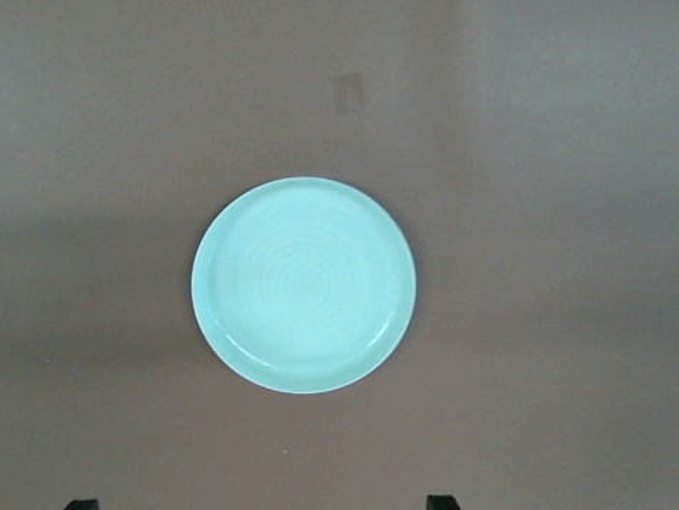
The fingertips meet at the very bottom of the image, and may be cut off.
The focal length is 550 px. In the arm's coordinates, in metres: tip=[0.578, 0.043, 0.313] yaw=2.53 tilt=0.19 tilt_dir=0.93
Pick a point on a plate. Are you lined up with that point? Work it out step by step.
Plate: pixel (304, 276)
Spot straight below the gripper: (290, 273)
Offset right in the picture ≈ 0.012 m
Offset up in the picture ≈ -0.003 m
Picture right, in the arm's axes = (cos(yaw), sin(yaw)) = (cos(2.53), sin(2.53)) = (-0.819, 0.574)
Picture up, in the arm's axes = (-sin(yaw), cos(yaw)) = (-0.574, -0.819)
Move = offset right × picture right + offset up × picture up = 0.012 × (-0.819, 0.574) + (-0.003) × (-0.574, -0.819) = (-0.008, 0.009) m
Target = tip + move = (0.578, 0.043) + (-0.008, 0.009) = (0.570, 0.052) m
Length of the move = √((-0.008)² + 0.009²) = 0.012 m
Lined up (within 0.02 m)? 0.012 < 0.02, so yes
